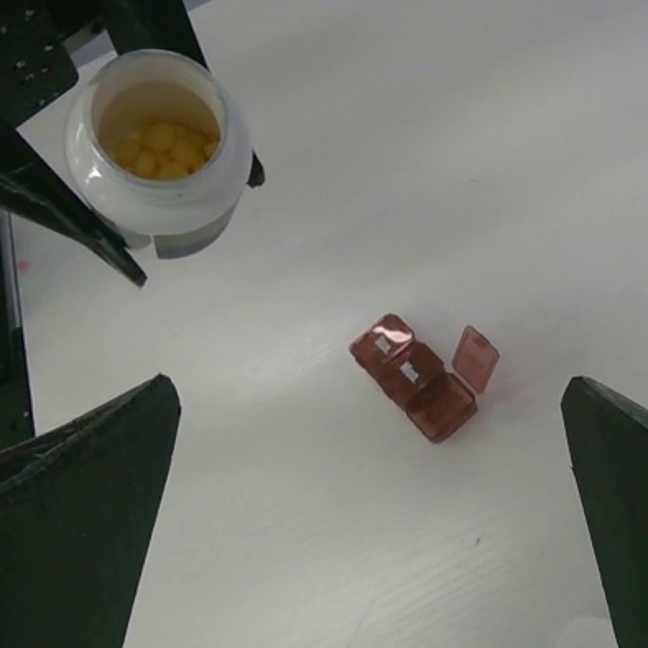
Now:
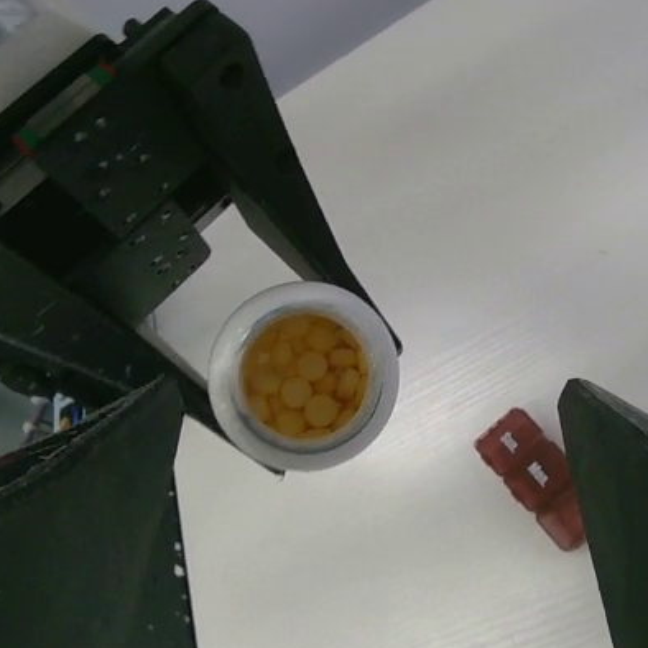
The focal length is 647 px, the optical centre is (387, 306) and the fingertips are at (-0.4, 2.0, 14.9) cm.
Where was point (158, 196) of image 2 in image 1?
out of view
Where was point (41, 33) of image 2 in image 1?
out of view
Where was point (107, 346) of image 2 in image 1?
out of view
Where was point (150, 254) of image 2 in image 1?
[12, 54]
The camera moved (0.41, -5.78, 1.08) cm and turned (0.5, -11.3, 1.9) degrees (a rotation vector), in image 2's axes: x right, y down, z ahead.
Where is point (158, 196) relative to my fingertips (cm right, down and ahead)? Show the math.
In image 1: out of view, so can't triangulate
Depth by eye ≈ 19.7 cm
Right of the camera = (x − centre x) × depth ÷ focal length = (158 − 387) × 19.7 ÷ 647 = -7.0 cm
Down from the camera = (y − centre y) × depth ÷ focal length = (196 − 306) × 19.7 ÷ 647 = -3.3 cm
Offset = (right, down, depth) − fingertips = (-7.0, -3.3, 19.7) − (-0.4, 2.0, 14.9) = (-6.6, -5.3, 4.8) cm
Between the fingers? no
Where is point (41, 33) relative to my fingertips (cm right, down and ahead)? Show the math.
In image 1: out of view, so can't triangulate
Depth by eye ≈ 15.1 cm
Right of the camera ≈ -8.2 cm
Down from the camera ≈ -6.5 cm
Offset = (right, down, depth) − fingertips = (-8.2, -6.5, 15.1) − (-0.4, 2.0, 14.9) = (-7.8, -8.5, 0.2) cm
Between the fingers? no
